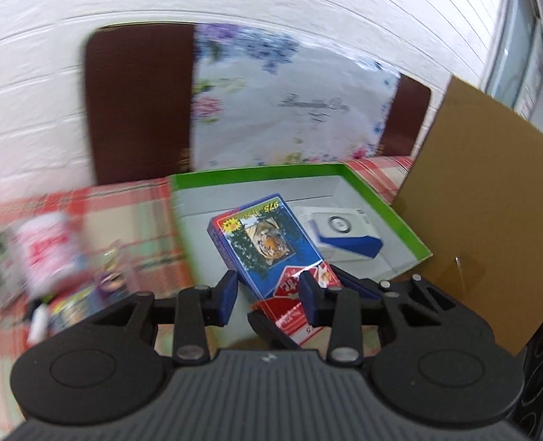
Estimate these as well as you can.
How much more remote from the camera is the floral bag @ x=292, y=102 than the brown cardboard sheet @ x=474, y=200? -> 19.6 cm.
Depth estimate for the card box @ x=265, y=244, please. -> 16.5 cm.
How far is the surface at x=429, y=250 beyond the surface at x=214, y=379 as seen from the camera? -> 25.0 cm.
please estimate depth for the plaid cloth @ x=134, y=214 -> 32.1 cm.
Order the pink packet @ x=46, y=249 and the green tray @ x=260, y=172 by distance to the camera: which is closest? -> The pink packet.
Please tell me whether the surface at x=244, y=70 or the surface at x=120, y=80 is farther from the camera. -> The surface at x=244, y=70.
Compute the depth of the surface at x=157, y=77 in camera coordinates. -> 29.9 cm.
